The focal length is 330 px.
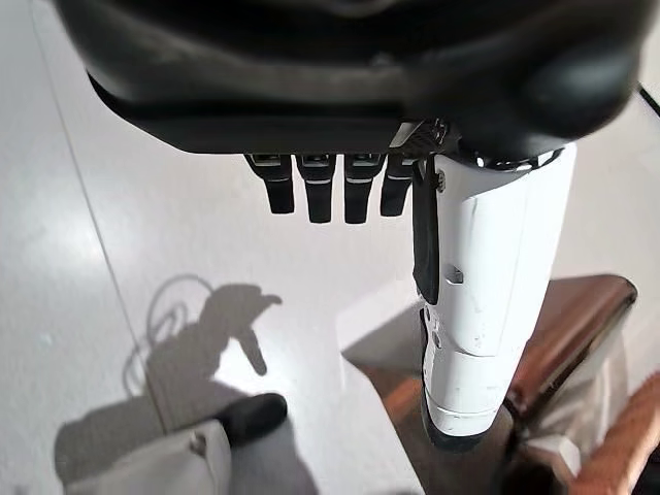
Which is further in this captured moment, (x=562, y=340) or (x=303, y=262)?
(x=303, y=262)

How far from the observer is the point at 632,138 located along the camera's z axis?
1.210 m

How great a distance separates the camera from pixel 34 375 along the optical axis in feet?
1.595

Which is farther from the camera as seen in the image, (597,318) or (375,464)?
(375,464)

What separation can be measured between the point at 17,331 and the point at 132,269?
0.570 feet

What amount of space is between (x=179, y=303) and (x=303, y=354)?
0.763 feet

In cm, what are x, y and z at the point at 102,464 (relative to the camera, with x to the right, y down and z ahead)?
(-34.1, 31.9, 47.5)

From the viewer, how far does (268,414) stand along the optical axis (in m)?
0.531

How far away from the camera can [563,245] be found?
90.9 centimetres

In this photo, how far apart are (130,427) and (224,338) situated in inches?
7.01

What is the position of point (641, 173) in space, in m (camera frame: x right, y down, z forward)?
(1.053, -0.240, 1.154)

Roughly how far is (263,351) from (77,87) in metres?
0.621

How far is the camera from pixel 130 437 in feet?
1.624

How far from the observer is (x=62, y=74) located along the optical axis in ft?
2.101

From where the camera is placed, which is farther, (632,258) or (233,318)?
(632,258)

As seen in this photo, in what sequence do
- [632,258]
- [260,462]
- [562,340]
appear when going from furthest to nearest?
[632,258] > [260,462] > [562,340]

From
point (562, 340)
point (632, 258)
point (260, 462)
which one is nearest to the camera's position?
point (562, 340)

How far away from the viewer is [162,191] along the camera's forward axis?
62.7 cm

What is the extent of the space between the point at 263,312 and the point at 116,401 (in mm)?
252

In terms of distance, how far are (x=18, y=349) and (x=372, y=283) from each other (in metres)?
0.579

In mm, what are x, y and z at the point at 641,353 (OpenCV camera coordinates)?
(811, 297, 888)

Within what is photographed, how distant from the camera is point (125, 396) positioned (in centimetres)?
51.1

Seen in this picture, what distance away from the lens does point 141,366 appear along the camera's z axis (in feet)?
1.738
